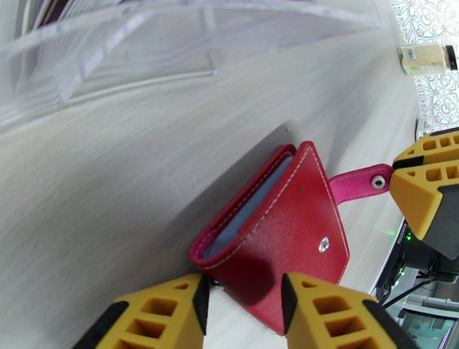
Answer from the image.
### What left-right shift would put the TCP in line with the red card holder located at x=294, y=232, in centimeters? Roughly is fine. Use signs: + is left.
-2

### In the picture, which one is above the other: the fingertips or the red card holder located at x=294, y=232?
the red card holder located at x=294, y=232

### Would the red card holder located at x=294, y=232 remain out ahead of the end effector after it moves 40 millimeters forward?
no

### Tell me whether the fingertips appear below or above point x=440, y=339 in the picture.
above

